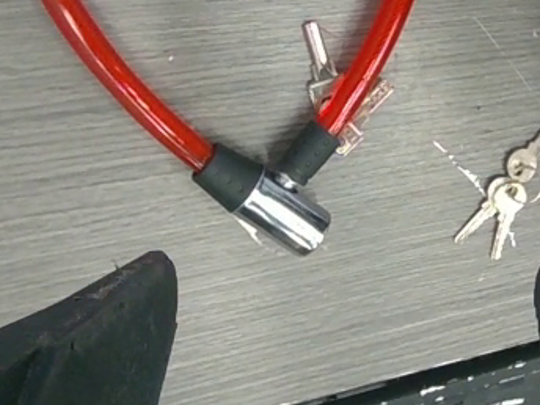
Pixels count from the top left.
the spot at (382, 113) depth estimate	0.312 meters.
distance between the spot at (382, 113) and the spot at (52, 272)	0.160 meters.
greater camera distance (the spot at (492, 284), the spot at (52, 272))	The spot at (492, 284).
